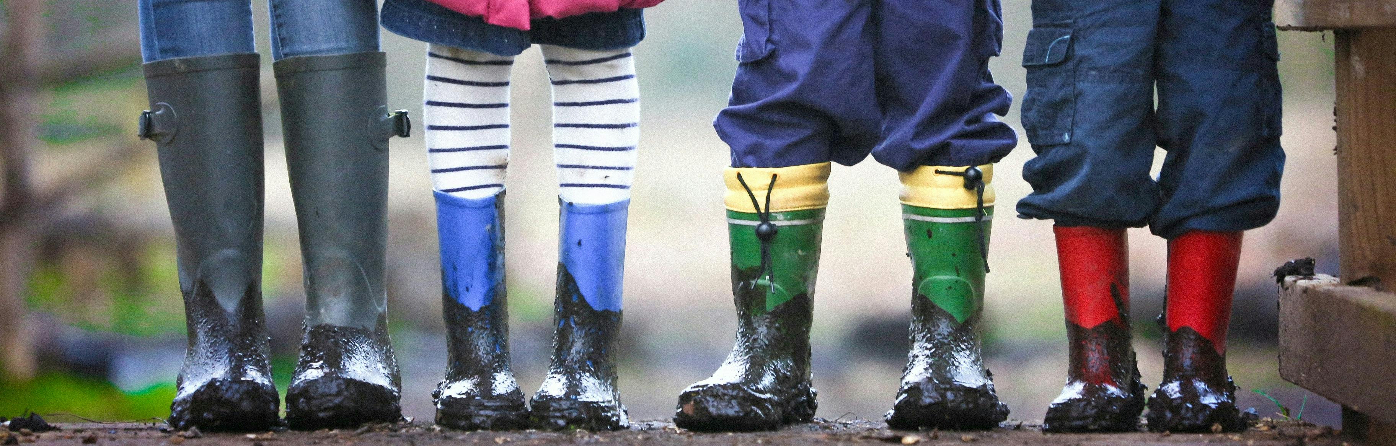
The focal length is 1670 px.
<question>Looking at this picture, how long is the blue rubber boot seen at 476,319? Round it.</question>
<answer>Approximately 0.2 m</answer>
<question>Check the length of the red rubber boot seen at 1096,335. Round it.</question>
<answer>Approximately 0.2 m</answer>
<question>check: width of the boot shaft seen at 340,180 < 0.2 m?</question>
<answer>Yes</answer>
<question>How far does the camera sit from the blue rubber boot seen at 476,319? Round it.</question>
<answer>Approximately 1.7 m</answer>
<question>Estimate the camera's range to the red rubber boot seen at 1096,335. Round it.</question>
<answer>Approximately 1.7 m</answer>
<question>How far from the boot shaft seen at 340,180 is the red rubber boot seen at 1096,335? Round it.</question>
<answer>Approximately 0.8 m</answer>
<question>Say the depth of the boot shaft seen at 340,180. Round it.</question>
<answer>Approximately 1.7 m</answer>
